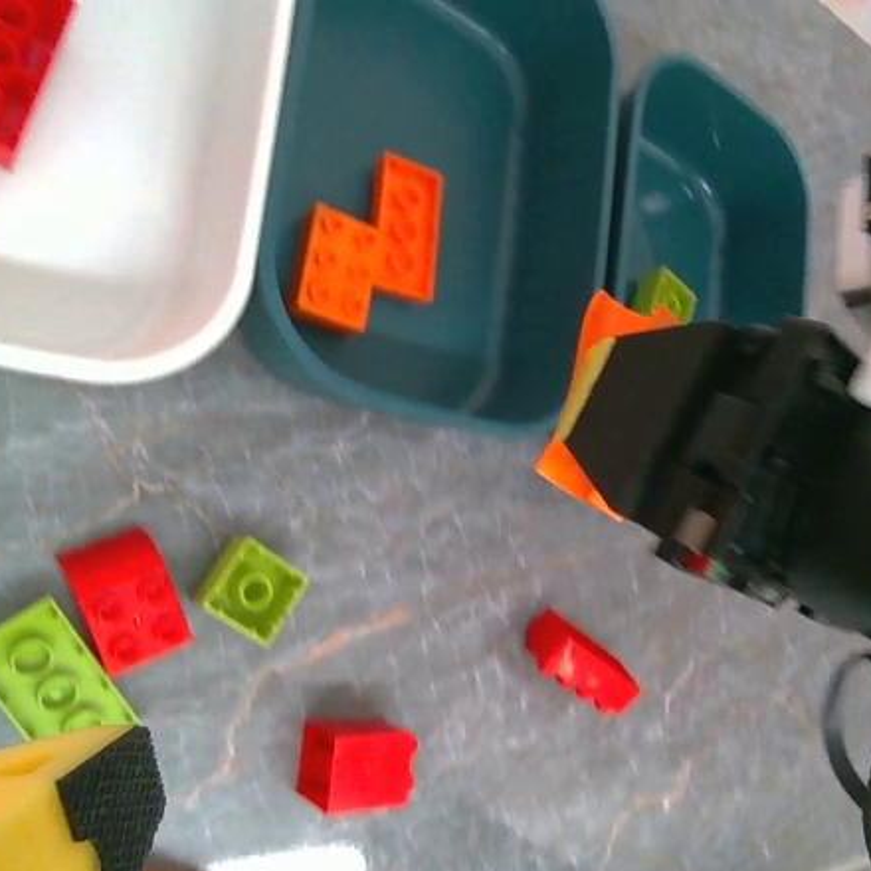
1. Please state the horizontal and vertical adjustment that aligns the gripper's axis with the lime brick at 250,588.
left: 10.6 centimetres, then down: 10.5 centimetres
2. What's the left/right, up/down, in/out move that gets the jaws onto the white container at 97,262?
left: 16.1 centimetres, then up: 1.7 centimetres, then forward: 23.2 centimetres
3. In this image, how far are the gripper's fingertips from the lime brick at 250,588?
24.3 centimetres
